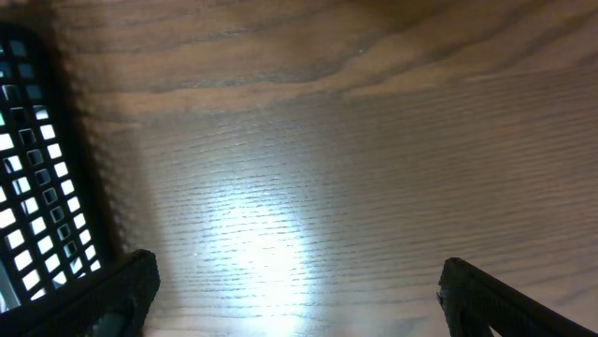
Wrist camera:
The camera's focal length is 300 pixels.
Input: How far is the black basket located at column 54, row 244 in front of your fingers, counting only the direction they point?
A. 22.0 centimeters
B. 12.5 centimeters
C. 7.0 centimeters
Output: C
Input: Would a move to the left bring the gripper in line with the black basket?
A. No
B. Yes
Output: B
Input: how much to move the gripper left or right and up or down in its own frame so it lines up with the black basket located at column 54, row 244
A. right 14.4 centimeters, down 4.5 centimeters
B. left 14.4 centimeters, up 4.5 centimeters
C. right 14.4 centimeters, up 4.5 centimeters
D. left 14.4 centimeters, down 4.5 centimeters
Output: D
